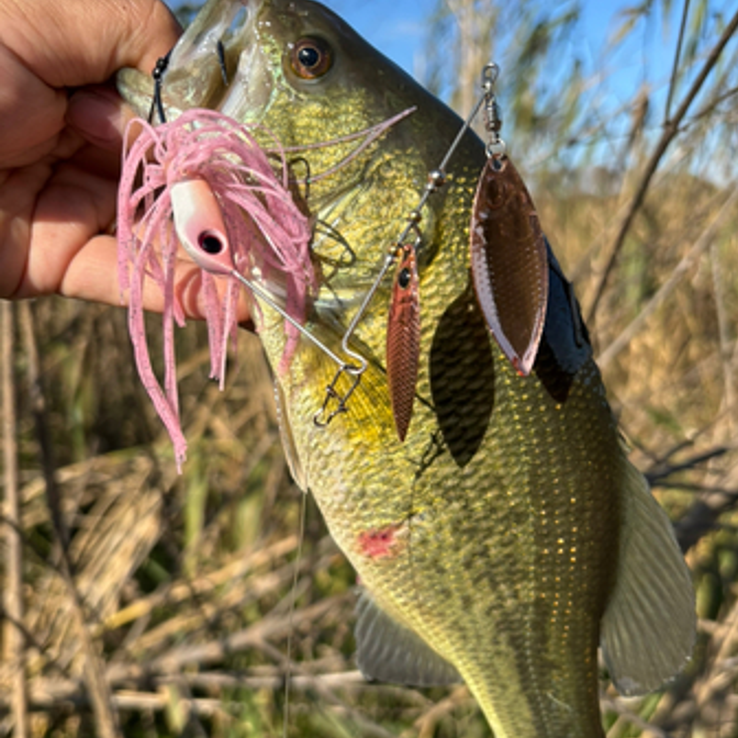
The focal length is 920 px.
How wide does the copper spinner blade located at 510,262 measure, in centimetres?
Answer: 2.0 centimetres
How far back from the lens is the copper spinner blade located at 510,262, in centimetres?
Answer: 25.4 centimetres
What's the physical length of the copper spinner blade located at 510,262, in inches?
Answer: 2.4 inches
